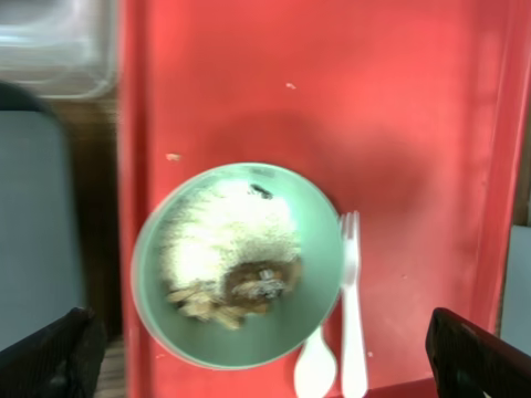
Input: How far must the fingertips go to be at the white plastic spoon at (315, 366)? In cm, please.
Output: The white plastic spoon at (315, 366) sits 20.2 centimeters from the gripper's fingertips.
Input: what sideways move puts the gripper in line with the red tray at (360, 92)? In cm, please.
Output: Seen from the wrist camera, the red tray is offset from the fingertips by 6.7 centimeters right.
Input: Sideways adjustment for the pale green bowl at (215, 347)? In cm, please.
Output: To line the gripper up with the pale green bowl, it needs to move 3.0 centimeters left.
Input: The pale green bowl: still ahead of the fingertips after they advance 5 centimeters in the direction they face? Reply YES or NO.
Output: YES
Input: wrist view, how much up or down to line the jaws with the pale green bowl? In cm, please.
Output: The vertical component of the pale green bowl's offset from the gripper axis, in the wrist image, is 10.1 centimeters down.
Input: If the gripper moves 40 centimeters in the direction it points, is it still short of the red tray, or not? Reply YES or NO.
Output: NO
